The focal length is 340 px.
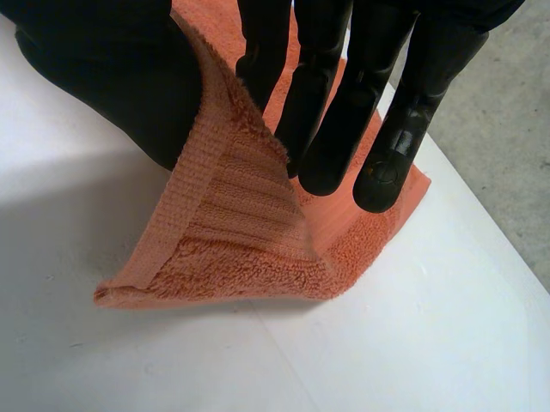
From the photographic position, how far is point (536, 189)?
0.532m

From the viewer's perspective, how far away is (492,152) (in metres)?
0.552

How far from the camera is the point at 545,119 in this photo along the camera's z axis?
0.503 m

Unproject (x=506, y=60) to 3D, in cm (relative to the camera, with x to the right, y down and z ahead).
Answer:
(35.7, -21.7, 50.9)

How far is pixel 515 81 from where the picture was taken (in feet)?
1.674

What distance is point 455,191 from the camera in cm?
52.1

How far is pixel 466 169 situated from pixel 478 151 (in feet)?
0.115

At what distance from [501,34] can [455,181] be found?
0.746ft

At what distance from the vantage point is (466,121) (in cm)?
56.1

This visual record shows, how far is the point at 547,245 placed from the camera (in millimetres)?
545

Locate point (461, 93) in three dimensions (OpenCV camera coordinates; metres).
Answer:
(0.312, -0.182, 0.553)

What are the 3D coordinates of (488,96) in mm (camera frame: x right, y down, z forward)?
(345, -170, 534)

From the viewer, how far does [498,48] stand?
1.675ft

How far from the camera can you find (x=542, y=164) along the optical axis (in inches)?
20.44
